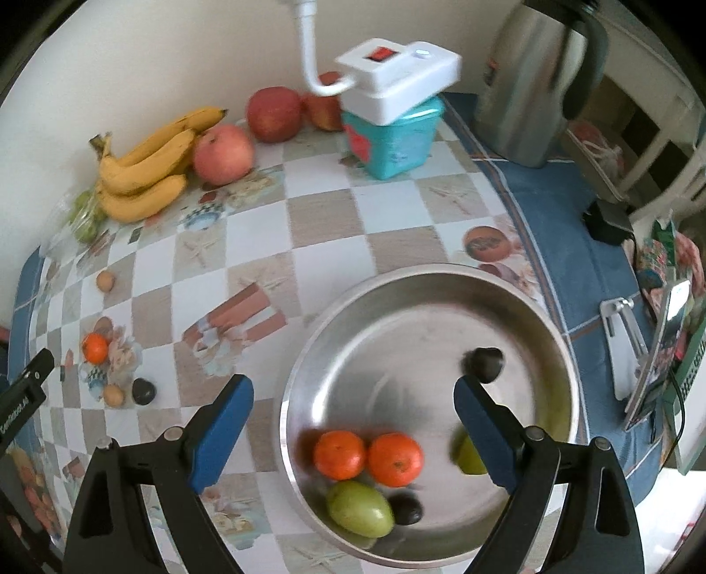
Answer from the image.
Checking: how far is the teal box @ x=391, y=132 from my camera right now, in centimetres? 19.4 centimeters.
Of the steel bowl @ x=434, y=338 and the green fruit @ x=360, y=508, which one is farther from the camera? The steel bowl.
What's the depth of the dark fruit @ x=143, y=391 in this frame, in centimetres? 18.7 centimeters.
